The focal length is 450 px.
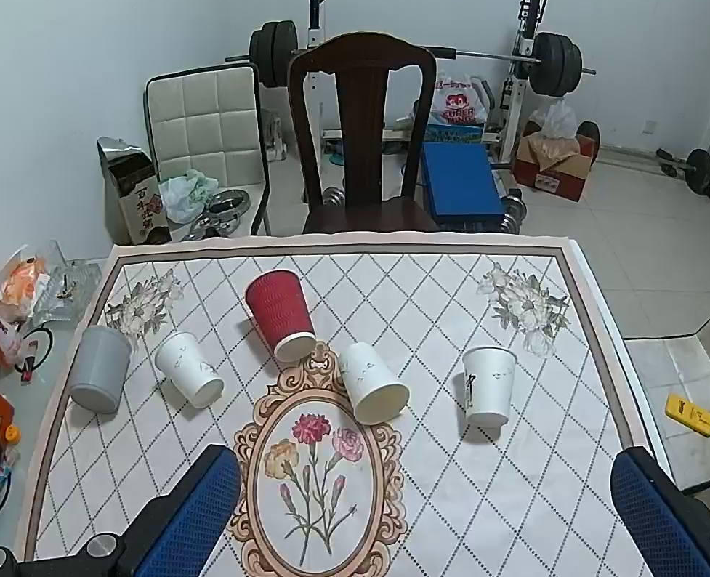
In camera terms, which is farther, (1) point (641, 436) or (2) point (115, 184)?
(2) point (115, 184)

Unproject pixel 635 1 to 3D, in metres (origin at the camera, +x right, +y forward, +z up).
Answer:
(1.446, 1.731, 1.649)

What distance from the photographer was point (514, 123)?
211.8 cm

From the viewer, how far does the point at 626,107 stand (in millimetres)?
2241

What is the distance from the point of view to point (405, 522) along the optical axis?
462mm

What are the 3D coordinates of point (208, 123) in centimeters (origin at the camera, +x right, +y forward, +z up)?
(-50.8, 138.9, 55.7)

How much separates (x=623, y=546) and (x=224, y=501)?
530 mm

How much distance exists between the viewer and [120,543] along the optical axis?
0.229ft

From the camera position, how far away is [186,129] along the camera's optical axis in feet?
4.592

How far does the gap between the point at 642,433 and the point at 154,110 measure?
63.36 inches

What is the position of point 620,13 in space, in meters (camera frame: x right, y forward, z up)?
(1.376, 1.805, 1.575)

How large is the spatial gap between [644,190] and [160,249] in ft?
8.545

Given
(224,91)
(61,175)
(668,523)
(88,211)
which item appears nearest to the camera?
(668,523)

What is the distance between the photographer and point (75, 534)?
0.447 meters

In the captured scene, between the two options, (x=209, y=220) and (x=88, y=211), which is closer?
(x=88, y=211)

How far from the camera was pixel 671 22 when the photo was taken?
69.72 inches

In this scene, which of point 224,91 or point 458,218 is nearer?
point 224,91

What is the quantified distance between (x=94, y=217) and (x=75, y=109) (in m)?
0.318

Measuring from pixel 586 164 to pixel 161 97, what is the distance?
1.931m

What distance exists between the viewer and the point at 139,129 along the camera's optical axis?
4.422 feet

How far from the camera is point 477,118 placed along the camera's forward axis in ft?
6.619

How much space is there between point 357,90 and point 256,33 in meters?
0.931

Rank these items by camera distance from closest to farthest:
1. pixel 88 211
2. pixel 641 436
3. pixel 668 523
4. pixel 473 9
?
pixel 668 523 → pixel 641 436 → pixel 88 211 → pixel 473 9
